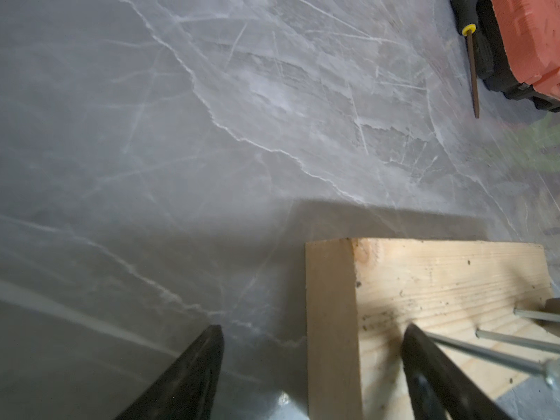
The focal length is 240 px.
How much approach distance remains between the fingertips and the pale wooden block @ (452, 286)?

roughly 1.1 in

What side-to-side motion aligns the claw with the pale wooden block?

2.9 in to the right

